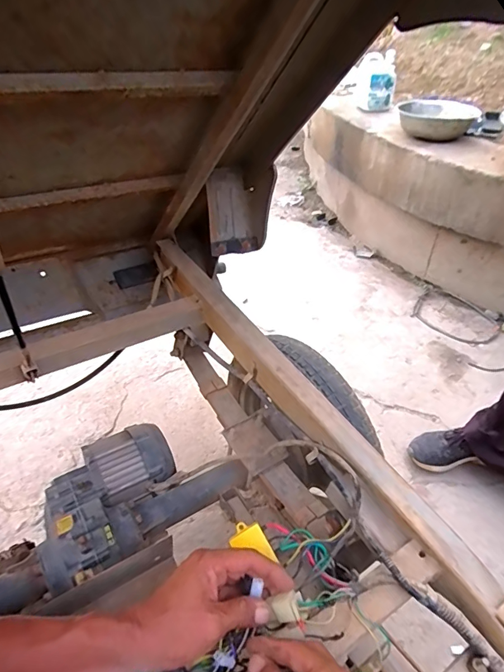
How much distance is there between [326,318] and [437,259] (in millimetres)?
493

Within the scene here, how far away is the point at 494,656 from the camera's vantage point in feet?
1.35

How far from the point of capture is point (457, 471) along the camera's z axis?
3.340 ft

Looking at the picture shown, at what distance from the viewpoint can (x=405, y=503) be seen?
0.50 meters

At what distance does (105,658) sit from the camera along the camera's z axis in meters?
0.34

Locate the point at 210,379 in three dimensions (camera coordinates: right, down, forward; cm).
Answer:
(-8.3, 8.7, 84.9)

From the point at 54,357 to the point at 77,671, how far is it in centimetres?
43.9

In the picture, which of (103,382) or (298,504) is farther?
(103,382)

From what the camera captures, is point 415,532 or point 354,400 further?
point 354,400

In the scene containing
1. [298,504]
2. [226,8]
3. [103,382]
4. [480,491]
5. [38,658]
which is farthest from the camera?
[103,382]

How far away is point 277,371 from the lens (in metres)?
0.65

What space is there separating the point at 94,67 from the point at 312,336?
1068 millimetres

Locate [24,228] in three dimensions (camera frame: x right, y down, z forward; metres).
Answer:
(-0.376, -0.178, 0.710)

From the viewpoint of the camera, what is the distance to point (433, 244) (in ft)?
5.11

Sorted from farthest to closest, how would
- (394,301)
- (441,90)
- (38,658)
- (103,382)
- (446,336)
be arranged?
1. (441,90)
2. (394,301)
3. (446,336)
4. (103,382)
5. (38,658)

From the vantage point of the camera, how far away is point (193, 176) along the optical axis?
27.65 inches

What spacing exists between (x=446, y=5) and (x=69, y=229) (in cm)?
68.6

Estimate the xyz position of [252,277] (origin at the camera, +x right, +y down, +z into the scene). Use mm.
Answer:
(4, -219, 1615)

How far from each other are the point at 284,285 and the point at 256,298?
119 millimetres

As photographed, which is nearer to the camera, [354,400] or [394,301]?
[354,400]

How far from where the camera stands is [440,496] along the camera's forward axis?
0.99 m

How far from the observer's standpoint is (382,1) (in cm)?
48.7

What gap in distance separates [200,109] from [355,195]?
1286 mm
